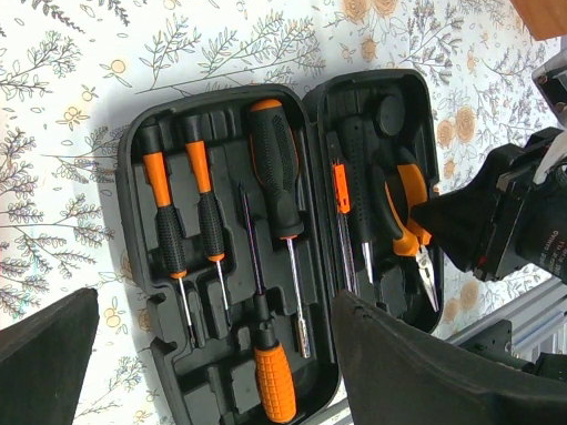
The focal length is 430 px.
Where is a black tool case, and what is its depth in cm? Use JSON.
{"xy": [212, 394], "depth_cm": 29.7}
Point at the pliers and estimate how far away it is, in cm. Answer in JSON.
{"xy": [409, 236], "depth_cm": 37.7}
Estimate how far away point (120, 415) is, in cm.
28.6
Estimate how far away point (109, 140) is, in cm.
26.2
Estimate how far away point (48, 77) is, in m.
0.240
